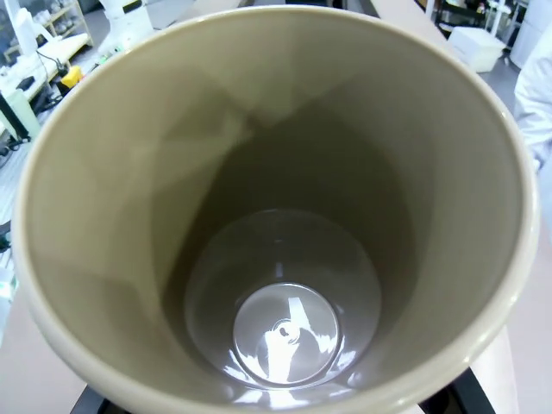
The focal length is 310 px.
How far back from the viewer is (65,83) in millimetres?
652

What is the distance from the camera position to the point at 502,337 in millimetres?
205

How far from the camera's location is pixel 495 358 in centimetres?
19.7

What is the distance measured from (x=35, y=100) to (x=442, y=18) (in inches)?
122.69

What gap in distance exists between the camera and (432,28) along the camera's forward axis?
0.536 meters

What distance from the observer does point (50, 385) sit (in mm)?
202

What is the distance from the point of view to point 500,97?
5.839ft

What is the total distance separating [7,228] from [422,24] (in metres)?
0.943

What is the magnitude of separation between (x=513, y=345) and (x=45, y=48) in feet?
4.911

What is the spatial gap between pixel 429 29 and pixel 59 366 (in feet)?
2.682

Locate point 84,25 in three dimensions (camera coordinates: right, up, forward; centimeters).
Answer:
(-210.8, 208.3, 249.7)

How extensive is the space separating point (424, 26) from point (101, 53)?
0.858 meters

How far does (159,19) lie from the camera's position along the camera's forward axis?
9.111 ft

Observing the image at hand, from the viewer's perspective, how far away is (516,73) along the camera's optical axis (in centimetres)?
200.9

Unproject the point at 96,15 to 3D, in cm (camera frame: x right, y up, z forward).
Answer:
(-271.7, 300.7, 342.1)

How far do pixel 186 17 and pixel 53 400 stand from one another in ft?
2.487

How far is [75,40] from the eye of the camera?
2.853ft

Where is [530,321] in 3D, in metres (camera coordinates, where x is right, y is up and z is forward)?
(0.236, -0.099, 0.209)
